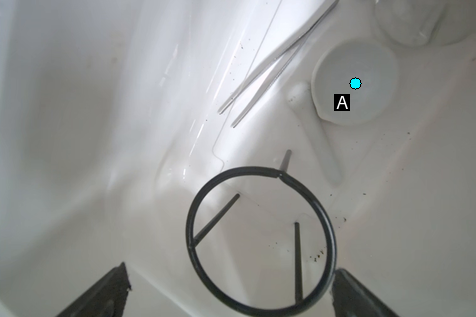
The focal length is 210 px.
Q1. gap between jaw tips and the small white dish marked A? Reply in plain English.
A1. Straight-line range from the fingertips to the small white dish marked A: 172 millimetres.

